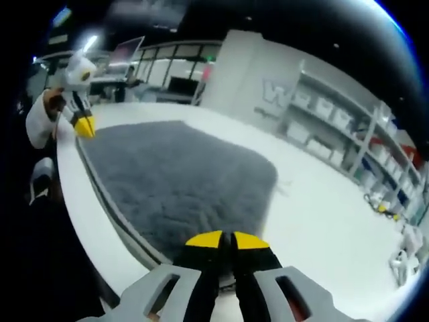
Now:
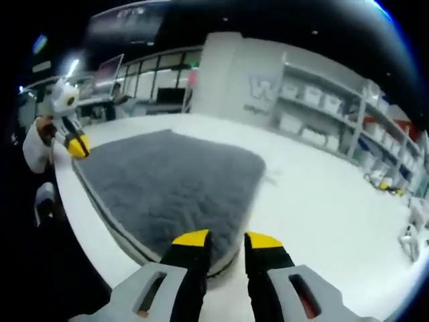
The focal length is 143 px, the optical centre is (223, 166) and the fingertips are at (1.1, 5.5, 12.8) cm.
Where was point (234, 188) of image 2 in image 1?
[247, 194]
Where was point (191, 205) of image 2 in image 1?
[206, 208]
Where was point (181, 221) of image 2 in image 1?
[198, 225]
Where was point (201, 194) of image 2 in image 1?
[216, 197]
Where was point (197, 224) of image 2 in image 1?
[213, 228]
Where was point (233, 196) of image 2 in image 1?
[246, 202]
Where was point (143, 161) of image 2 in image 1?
[155, 151]
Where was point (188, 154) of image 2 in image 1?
[198, 150]
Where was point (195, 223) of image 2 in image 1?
[211, 228]
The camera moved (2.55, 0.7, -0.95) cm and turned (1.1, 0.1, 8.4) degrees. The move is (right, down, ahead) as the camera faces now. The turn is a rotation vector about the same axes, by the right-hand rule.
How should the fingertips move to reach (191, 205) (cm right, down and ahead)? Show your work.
In image 1: (206, 208)
Lens distortion: too large to triangulate
Estimated depth ≈ 16.3 cm
Right of the camera ≈ -3.8 cm
Down from the camera ≈ 4.6 cm
Offset = (right, down, depth) - fingertips = (-3.8, 4.6, 16.3) - (1.1, 5.5, 12.8) = (-4.9, -0.9, 3.5) cm
Between the fingers? no
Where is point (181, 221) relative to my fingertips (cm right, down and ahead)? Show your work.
In image 1: (198, 225)
Lens distortion: small
With the camera's turn undone = (198, 225) rotated by (-1.1, -0.1, -8.4) degrees = (207, 231)
Disparity in x = 207 - 181 = 26 px
Pixels from centre = 207 - 223 = -16 px
Depth = (focal length * move right - pixels from centre * move ahead) / disparity = (143 * 2.55 - (-16) * (-0.95)) / 26 = (364.65 - 15.2) / 26 = 349.45 / 26 = 13.4 cm
Right of the camera ≈ -4.2 cm
Down from the camera ≈ 5.5 cm
Offset = (right, down, depth) - fingertips = (-4.2, 5.5, 13.4) - (1.1, 5.5, 12.8) = (-5.3, 0.0, 0.6) cm
Between the fingers? no
